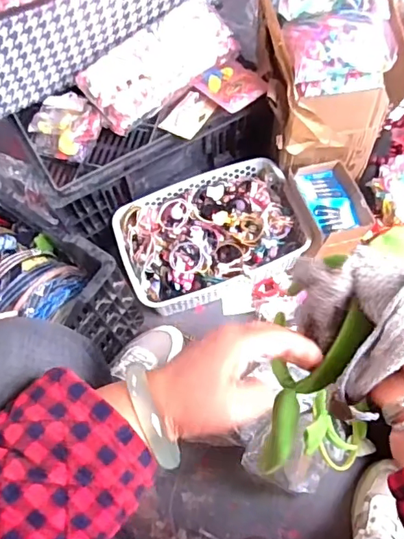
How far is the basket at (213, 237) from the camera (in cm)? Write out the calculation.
Edges: (126, 277), (301, 198)
True size ≈ 32.1 cm
Size in pixels = √((301 − 126)² + (277 − 198)²) = 192 px
Focal length ≈ 500 px
Distance = focal length × true size ÷ size in pixels = 500 × 32.1 ÷ 192 = 83.6 cm
